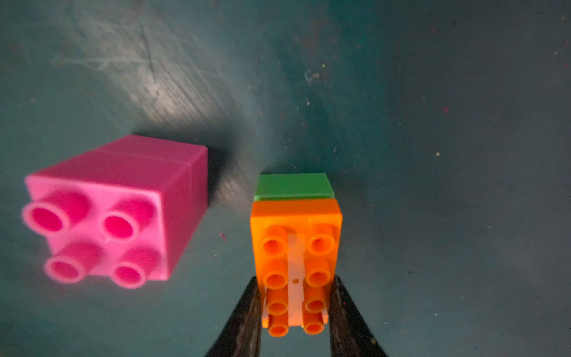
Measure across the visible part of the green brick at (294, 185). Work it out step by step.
Actual size: about 3.2 cm
Edge pixels: (256, 187), (330, 184)
Apparent size = sqrt((330 - 256)^2 + (187 - 184)^2) = 74 px
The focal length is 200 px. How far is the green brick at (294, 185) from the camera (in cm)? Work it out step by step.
Depth = focal length * actual size / apparent size = 200 * 3.2 / 74 = 8.6 cm
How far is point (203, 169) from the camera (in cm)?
8.7
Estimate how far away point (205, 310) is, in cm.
13.2
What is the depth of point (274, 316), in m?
0.087
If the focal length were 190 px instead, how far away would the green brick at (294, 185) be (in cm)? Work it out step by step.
Depth = focal length * actual size / apparent size = 190 * 3.2 / 74 = 8.2 cm
